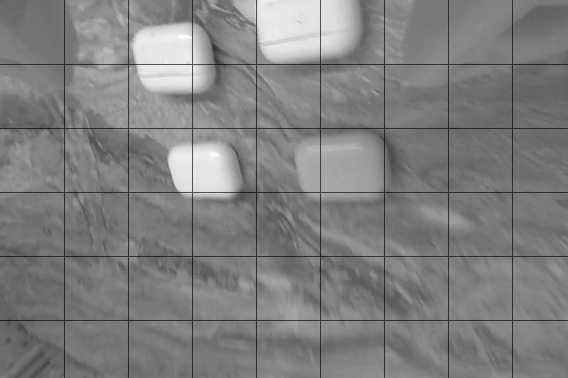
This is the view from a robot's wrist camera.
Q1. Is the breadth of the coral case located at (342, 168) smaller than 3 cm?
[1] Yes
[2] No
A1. [2]

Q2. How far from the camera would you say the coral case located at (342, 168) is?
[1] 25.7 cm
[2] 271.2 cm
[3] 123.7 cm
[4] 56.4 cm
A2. [1]

